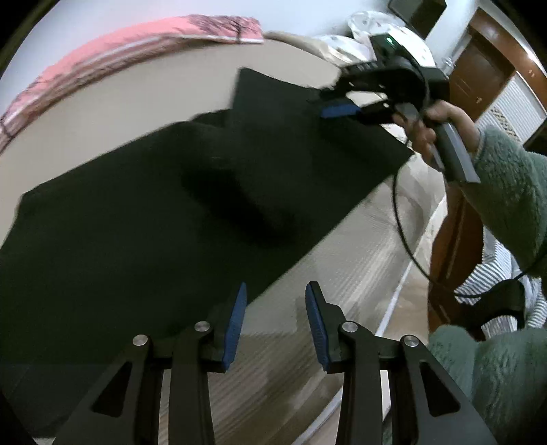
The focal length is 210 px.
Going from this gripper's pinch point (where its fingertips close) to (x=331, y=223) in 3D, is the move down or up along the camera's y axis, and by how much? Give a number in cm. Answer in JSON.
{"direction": "up", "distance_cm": 4.2}

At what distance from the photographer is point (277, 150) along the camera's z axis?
209 millimetres

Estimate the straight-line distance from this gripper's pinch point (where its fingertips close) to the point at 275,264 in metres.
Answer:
0.03

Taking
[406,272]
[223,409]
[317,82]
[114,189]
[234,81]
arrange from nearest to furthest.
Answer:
[223,409], [114,189], [406,272], [234,81], [317,82]

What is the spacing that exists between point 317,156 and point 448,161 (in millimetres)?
146

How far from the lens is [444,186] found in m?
0.33

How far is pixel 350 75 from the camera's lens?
167 mm

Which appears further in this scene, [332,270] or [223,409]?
[332,270]

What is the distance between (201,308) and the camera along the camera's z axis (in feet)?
0.42

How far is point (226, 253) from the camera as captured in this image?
0.15 m

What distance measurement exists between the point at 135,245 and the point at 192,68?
32.8 centimetres

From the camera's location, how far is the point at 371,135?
0.916 ft

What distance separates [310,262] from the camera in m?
0.16

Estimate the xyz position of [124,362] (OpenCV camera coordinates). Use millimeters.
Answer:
(-54, 47, 50)

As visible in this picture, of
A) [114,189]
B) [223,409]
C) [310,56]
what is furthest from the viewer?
[310,56]

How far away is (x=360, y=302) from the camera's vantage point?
0.15 meters

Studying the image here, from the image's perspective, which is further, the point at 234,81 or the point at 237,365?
the point at 234,81

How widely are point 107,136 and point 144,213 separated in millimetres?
139

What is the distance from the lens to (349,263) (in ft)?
0.55

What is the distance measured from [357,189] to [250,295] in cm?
15.6

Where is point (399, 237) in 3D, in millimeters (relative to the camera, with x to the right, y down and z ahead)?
(131, 7, 196)

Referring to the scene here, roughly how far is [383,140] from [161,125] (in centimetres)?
31.8

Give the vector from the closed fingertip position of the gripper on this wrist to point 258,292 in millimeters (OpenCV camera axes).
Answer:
(-11, 7, 12)

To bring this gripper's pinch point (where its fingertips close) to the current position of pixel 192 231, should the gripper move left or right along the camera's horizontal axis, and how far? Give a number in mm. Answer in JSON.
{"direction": "left", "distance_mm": 62}

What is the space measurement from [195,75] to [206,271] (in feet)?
1.05

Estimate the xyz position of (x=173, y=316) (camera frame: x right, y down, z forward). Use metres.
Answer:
(-0.068, 0.057, 0.121)
